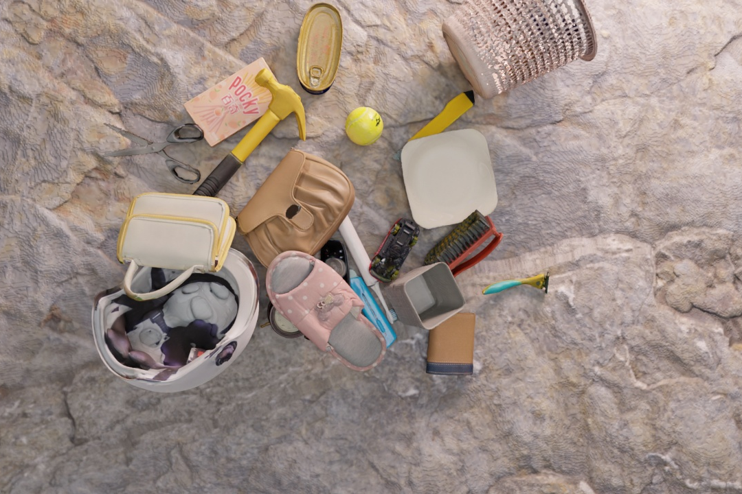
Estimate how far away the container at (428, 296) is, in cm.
108.7
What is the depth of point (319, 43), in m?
1.054
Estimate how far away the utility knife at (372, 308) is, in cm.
113.0
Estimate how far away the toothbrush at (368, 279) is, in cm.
112.1
